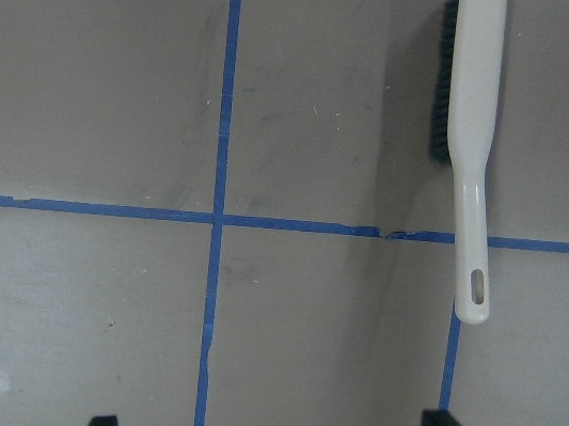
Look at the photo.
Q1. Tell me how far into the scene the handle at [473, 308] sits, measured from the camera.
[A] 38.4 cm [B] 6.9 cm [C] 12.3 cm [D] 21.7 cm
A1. A

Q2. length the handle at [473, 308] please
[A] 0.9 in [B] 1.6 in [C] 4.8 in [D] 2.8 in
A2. C

